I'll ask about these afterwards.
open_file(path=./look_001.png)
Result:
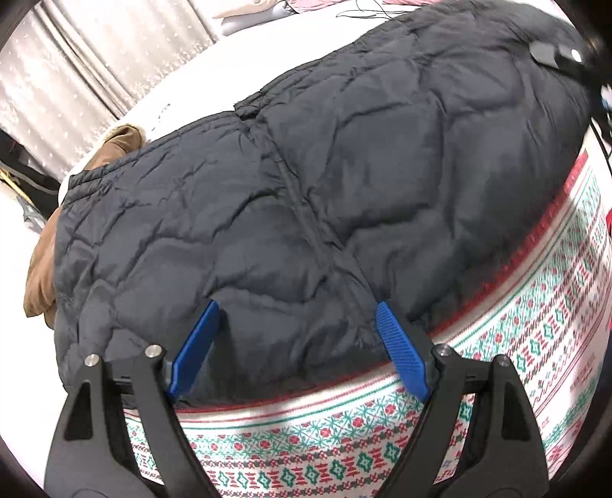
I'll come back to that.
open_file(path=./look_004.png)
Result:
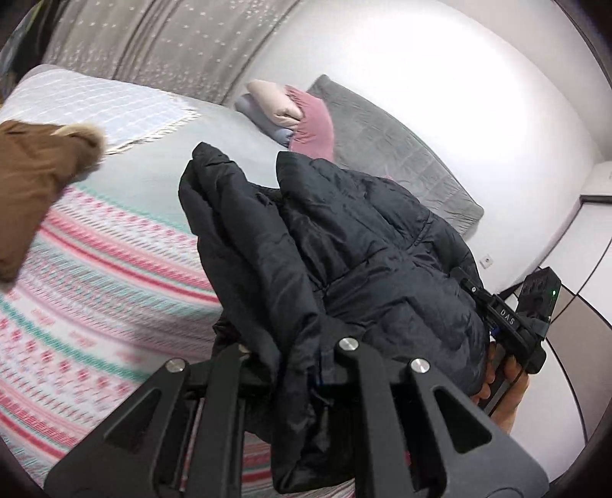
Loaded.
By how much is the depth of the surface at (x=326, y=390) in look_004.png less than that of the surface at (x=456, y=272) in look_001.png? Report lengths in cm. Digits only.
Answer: 2.4
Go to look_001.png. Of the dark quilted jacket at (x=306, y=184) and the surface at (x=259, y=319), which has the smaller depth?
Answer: surface at (x=259, y=319)
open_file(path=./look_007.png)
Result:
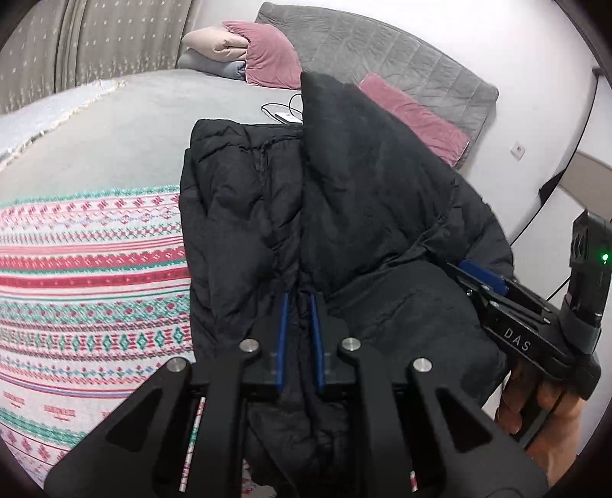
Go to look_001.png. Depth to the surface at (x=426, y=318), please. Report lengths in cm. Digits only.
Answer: 9.7
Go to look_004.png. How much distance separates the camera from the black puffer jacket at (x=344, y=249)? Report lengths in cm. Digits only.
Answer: 13.8
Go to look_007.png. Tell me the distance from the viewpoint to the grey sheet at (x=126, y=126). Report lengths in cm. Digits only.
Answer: 41.2
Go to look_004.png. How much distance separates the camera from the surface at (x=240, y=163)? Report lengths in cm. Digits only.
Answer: 88.7
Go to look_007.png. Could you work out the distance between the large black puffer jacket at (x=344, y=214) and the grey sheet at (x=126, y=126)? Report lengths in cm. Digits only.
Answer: 57.9
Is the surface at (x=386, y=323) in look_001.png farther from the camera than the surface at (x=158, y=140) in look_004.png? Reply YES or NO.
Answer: NO.
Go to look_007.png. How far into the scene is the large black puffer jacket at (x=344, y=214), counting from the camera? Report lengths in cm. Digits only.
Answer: 15.3
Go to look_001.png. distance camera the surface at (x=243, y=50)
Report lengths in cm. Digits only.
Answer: 60.2
